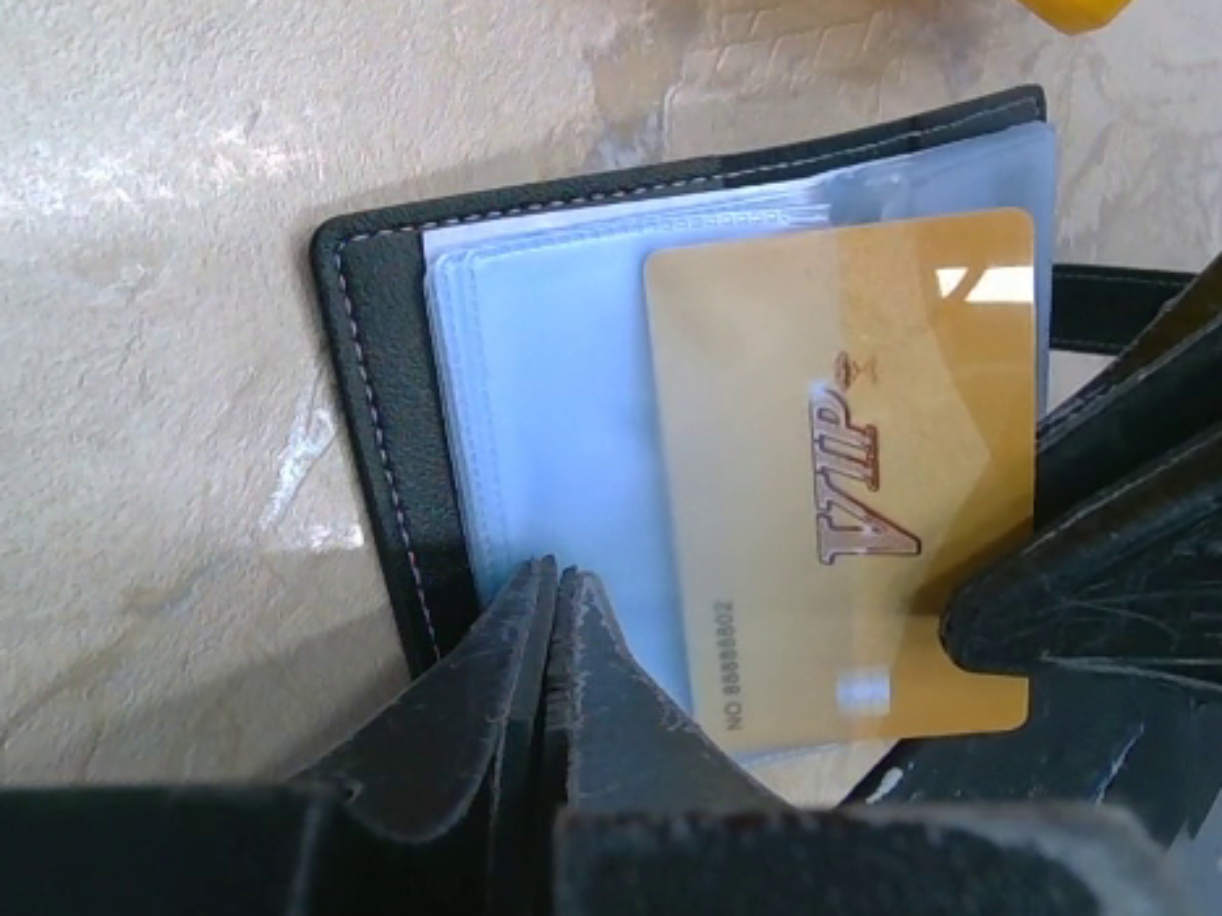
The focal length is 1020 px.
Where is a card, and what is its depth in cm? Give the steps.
Location: (841, 370)
Opposite edges: (670, 500), (1032, 467)
Size in the image = √((1032 − 670)² + (500 − 467)²) = 364 px
True size ≈ 5.2 cm
Distance = focal length × true size ÷ size in the image = 1020 × 5.2 ÷ 364 = 14.6 cm
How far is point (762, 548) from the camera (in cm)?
14.8
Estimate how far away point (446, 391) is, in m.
0.136
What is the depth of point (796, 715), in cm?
15.6
